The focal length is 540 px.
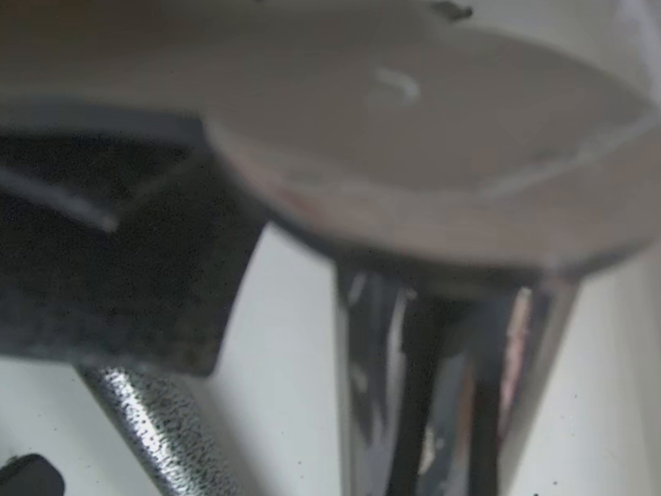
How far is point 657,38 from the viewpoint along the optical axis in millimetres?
102

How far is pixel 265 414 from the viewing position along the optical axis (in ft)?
0.66

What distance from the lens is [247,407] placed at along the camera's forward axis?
7.99 inches

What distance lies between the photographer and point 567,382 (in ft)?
0.48
